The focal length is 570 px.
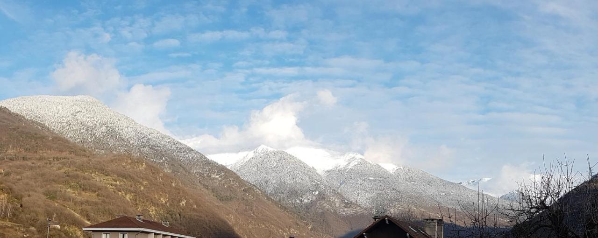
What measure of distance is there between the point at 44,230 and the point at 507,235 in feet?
209

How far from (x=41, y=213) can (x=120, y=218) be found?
23.6 meters

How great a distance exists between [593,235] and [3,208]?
6765 centimetres

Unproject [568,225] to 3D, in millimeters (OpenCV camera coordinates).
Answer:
(6607, 2619, 13992)

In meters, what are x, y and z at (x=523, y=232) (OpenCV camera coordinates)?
(5.57, 2.81, 14.16)

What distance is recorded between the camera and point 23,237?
60.5 m

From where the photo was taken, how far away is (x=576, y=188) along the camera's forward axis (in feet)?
52.6

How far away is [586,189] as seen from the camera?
50.7ft

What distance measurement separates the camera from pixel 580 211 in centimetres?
1484

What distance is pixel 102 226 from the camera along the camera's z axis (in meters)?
53.2

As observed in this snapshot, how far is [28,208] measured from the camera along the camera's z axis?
71875 millimetres

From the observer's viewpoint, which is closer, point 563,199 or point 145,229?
point 563,199

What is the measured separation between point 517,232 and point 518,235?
0.12 m

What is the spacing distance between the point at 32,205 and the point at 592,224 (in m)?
73.7

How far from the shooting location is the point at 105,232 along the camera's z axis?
53500 millimetres

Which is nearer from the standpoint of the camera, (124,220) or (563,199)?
(563,199)

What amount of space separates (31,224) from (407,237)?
47401 millimetres

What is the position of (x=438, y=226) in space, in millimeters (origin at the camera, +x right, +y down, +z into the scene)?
(11515, 8824, 46938)

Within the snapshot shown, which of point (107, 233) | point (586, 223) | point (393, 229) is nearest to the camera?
point (586, 223)

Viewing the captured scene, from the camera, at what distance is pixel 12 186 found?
78.8 metres

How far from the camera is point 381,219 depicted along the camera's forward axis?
42.9m

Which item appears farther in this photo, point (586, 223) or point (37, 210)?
point (37, 210)

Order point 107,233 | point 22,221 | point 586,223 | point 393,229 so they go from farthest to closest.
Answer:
point 22,221 > point 107,233 > point 393,229 > point 586,223
